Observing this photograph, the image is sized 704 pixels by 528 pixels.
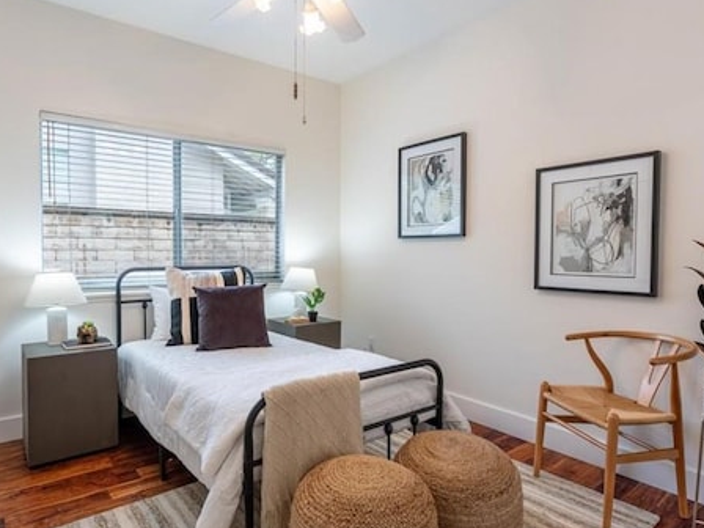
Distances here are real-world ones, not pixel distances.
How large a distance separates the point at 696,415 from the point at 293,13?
11.1 ft

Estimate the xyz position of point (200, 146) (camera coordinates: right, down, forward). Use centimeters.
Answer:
(-125, -96, 372)

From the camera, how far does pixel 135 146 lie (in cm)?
339

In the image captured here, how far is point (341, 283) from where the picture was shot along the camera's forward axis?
4.56 m

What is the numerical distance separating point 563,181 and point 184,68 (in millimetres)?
2885

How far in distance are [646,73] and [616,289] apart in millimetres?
1170

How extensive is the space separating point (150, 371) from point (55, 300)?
2.45 ft

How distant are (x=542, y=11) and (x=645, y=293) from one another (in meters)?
1.81

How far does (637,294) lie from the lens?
2537mm

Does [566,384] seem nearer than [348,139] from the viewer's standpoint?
Yes

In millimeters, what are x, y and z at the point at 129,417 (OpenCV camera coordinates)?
(-1579, 1086, 3166)

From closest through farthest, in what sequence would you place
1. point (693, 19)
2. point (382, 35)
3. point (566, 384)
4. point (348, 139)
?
point (693, 19), point (566, 384), point (382, 35), point (348, 139)

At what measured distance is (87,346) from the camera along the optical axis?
275 cm

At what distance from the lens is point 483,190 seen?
10.8 ft

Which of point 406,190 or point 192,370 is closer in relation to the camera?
point 192,370

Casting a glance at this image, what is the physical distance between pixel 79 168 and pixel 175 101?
89 centimetres

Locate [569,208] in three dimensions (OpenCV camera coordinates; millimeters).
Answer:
(1303, -334, 2811)

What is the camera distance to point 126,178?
11.0 feet

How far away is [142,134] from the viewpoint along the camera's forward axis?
11.1ft

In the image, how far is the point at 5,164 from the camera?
2.83m

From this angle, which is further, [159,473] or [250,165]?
[250,165]

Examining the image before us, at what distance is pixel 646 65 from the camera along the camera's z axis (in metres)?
2.51

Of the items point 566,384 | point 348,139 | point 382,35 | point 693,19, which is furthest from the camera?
point 348,139
